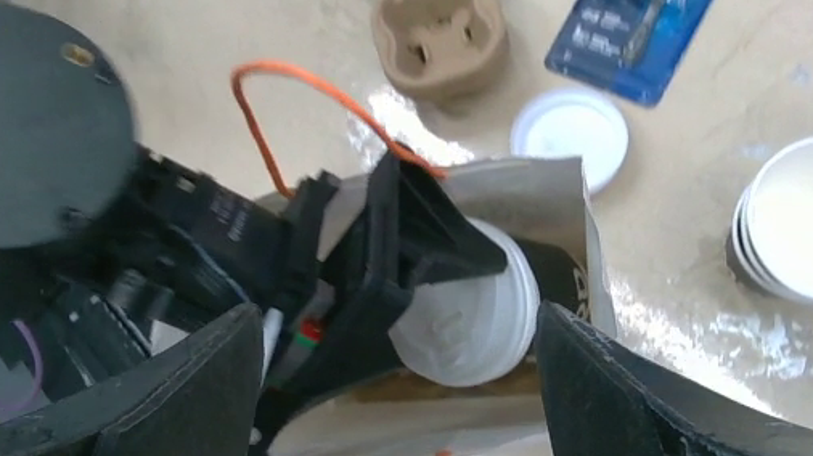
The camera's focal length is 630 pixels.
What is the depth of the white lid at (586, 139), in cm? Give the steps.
True span ~ 9.0 cm
Opposite edges: (524, 109), (624, 157)
Span in pixels = sqrt((624 - 524)**2 + (157 - 109)**2) = 111 px
Distance from the camera = focal length * true span / span in pixels = 630 * 9.0 / 111 = 51.1 cm
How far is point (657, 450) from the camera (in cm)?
7.8
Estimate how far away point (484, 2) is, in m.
0.506
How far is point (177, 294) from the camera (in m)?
0.222
